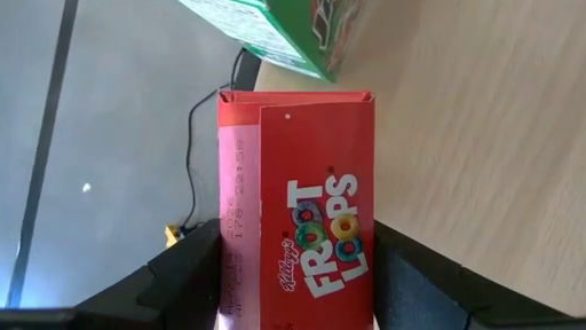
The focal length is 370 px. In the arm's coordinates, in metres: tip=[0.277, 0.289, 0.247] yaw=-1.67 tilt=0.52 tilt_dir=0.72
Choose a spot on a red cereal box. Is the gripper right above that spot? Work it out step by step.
Red cereal box: pixel (295, 227)
Going straight down, the gripper lands at: (297, 237)
Gap right in the picture ~ 0.007 m
Gap up in the picture ~ 0.007 m
Picture right, in the arm's axes = (cos(yaw), sin(yaw)) = (cos(-1.67), sin(-1.67)) = (-0.099, -0.995)
Picture up, in the arm's axes = (-sin(yaw), cos(yaw)) = (0.995, -0.099)
Move = gap right * picture right + gap up * picture up = 0.007 * (-0.099, -0.995) + 0.007 * (0.995, -0.099) = (0.006, -0.008) m
Goal = tip + move = (0.277, 0.289) + (0.006, -0.008) = (0.283, 0.281) m
Length of the move = sqrt(0.006**2 + (-0.008)**2) = 0.010 m
Lined up (within 0.02 m)? 0.010 < 0.02, so yes
